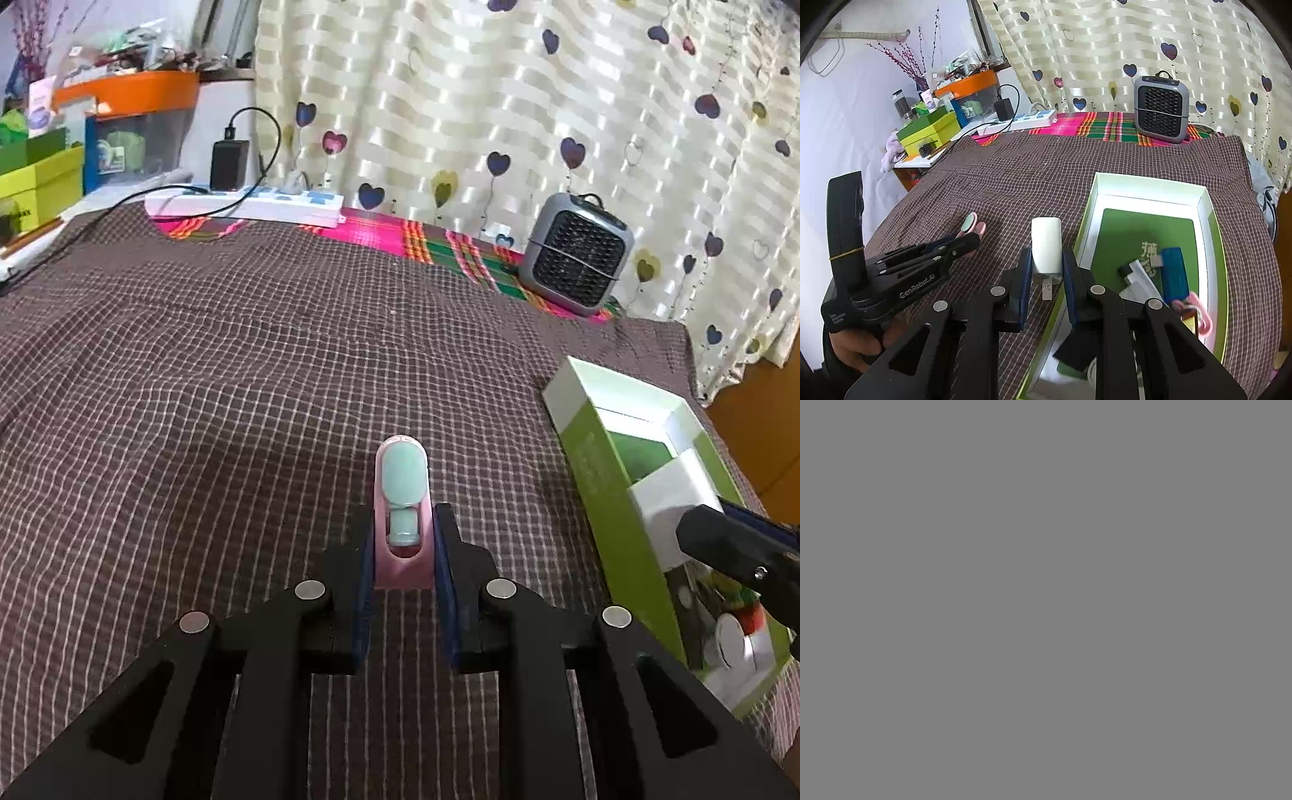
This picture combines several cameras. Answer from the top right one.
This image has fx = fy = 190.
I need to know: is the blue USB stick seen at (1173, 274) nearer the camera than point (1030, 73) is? Yes
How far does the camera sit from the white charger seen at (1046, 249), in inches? I'd say 4.4in.
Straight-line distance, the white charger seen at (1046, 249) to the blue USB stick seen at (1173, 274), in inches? Approximately 4.8in.
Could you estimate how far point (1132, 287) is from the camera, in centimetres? Depth: 14.0cm.
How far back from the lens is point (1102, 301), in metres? Around 0.069m.
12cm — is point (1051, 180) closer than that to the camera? No
